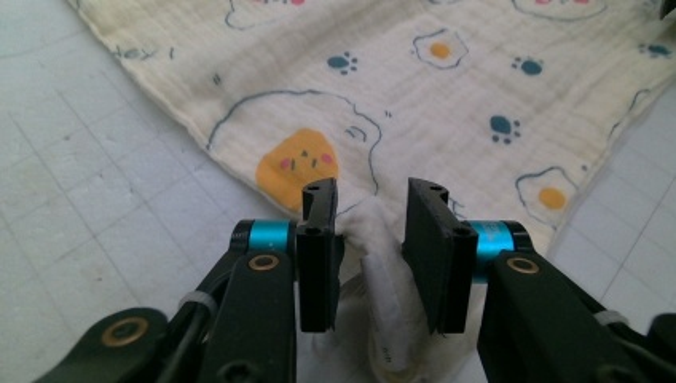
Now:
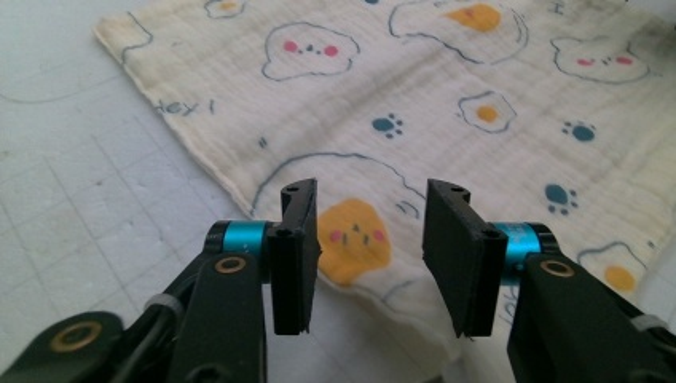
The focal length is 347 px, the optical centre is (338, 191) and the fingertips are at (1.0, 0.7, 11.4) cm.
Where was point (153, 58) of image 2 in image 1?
[108, 1]
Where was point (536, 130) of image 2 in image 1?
[486, 65]
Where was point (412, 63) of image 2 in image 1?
[370, 1]
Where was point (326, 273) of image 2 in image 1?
[276, 198]
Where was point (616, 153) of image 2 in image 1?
[561, 86]
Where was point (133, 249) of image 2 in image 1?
[103, 201]
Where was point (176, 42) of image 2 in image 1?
out of view
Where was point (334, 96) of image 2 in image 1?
[291, 31]
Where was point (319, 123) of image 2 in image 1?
[275, 61]
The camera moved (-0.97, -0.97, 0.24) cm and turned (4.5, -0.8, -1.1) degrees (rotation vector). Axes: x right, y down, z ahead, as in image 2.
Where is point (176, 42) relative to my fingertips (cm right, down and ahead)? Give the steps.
Match in image 1: out of view, so can't triangulate
Depth ≈ 19.3 cm
Right of the camera = (x − centre x) × depth ÷ focal length = (176 − 338) × 19.3 ÷ 347 = -9.0 cm
Down from the camera = (y − centre y) × depth ÷ focal length = (42 − 191) × 19.3 ÷ 347 = -8.3 cm
From the fingertips = (right, down, depth) − fingertips = (-9.0, -8.3, 19.3) − (1.0, 0.7, 11.4) = (-10.0, -9.0, 7.9) cm
Between the fingers? no
